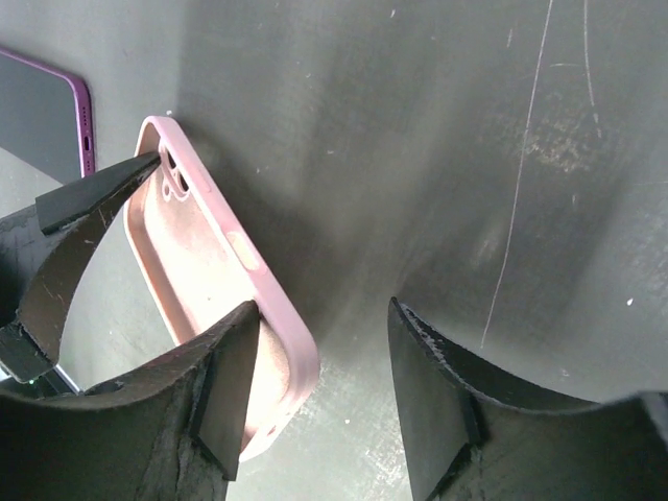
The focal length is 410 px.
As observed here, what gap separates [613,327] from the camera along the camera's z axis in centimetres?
11.3

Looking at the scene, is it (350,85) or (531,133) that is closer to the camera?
(531,133)

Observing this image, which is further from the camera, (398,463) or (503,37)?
(398,463)

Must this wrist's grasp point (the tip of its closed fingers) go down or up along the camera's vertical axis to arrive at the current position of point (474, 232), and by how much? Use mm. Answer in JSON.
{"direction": "up", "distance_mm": 27}

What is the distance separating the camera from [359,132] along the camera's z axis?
143mm

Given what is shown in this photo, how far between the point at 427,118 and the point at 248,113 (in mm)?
78

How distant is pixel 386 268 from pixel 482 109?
6.2 centimetres

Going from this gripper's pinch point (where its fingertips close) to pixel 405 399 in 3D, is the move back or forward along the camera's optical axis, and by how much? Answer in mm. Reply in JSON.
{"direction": "back", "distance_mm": 39}

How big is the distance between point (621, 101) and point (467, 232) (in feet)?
0.170

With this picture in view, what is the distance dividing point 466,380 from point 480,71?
8.6cm

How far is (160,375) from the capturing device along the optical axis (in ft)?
0.263

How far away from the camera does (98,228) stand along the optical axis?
0.168 meters

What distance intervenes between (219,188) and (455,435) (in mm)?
156

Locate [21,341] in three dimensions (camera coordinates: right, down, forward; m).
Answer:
(-0.091, 0.026, 0.117)

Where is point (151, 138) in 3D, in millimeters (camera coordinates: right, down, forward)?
(-90, -57, 202)

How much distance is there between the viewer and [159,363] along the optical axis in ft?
0.289

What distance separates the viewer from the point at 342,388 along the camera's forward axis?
0.180 m

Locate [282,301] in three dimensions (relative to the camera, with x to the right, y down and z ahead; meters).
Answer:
(-0.019, 0.017, 0.148)

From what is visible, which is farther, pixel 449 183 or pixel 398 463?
pixel 398 463

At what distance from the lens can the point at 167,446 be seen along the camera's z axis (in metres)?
0.064

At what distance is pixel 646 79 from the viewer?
9.6cm

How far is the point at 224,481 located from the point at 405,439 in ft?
0.158

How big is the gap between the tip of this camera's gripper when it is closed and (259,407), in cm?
5.1

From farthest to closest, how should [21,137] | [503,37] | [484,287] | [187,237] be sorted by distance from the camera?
[21,137]
[187,237]
[484,287]
[503,37]

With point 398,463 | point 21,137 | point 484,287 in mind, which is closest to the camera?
point 484,287

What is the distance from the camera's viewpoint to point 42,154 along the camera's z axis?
0.274m

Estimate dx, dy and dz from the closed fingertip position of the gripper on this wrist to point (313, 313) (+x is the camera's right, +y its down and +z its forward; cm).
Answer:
(-0.5, 0.6, 2.9)
